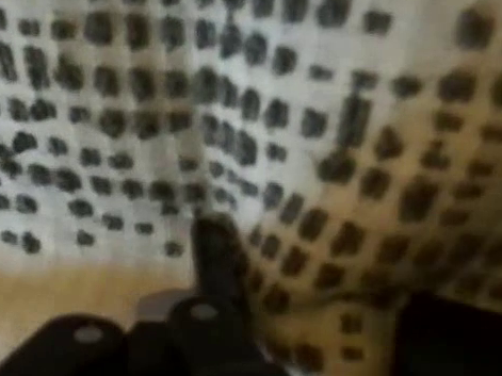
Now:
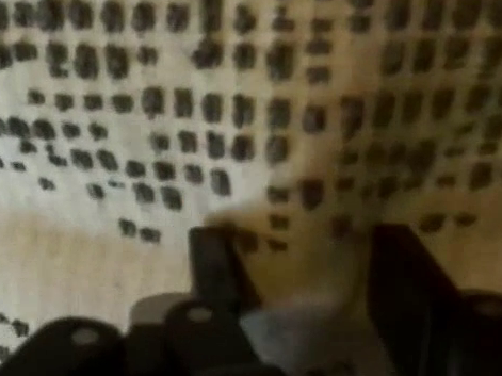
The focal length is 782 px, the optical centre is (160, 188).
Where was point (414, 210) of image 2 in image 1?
out of view
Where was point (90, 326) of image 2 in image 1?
on the gripper
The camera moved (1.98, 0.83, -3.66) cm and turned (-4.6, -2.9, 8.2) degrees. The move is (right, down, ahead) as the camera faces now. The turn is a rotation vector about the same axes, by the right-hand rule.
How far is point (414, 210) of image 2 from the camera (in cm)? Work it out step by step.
In image 1: out of view, so can't triangulate
Depth ≈ 18.2 cm
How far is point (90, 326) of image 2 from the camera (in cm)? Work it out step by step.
In image 1: it moves with the camera, so can't triangulate
Depth ≈ 12.1 cm
